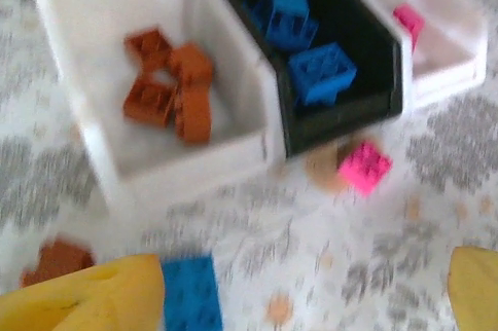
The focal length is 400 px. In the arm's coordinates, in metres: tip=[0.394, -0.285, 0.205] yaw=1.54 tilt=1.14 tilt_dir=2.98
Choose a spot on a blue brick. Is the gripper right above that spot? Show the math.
Blue brick: pixel (192, 308)
Spot straight below the gripper: below the picture
Offset right in the picture ≈ -0.021 m
Offset up in the picture ≈ 0.028 m
Picture right, in the arm's axes = (cos(yaw), sin(yaw)) = (cos(1.54), sin(1.54)) = (0.031, 1.000)
Picture up, in the arm's axes = (-sin(yaw), cos(yaw)) = (-1.000, 0.031)
Move = offset right × picture right + offset up × picture up = -0.021 × (0.031, 1.000) + 0.028 × (-1.000, 0.031) = (-0.029, -0.020) m
New position = tip + move = (0.394, -0.285) + (-0.029, -0.020) = (0.365, -0.305) m
Length of the move = √((-0.029)² + (-0.020)²) = 0.035 m
Lined up (within 0.02 m)? 0.035 ≥ 0.02, so no
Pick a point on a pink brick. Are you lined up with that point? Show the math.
Pink brick: pixel (363, 169)
Spot straight below the gripper: below the picture
Offset right in the picture ≈ 0.095 m
Offset up in the picture ≈ 0.139 m
Picture right, in the arm's axes = (cos(yaw), sin(yaw)) = (cos(1.54), sin(1.54)) = (0.031, 1.000)
Picture up, in the arm's axes = (-sin(yaw), cos(yaw)) = (-1.000, 0.031)
Move = offset right × picture right + offset up × picture up = 0.095 × (0.031, 1.000) + 0.139 × (-1.000, 0.031) = (-0.136, 0.099) m
New position = tip + move = (0.394, -0.285) + (-0.136, 0.099) = (0.258, -0.186) m
Length of the move = √((-0.136)² + 0.099²) = 0.168 m
Lined up (within 0.02 m)? 0.168 ≥ 0.02, so no
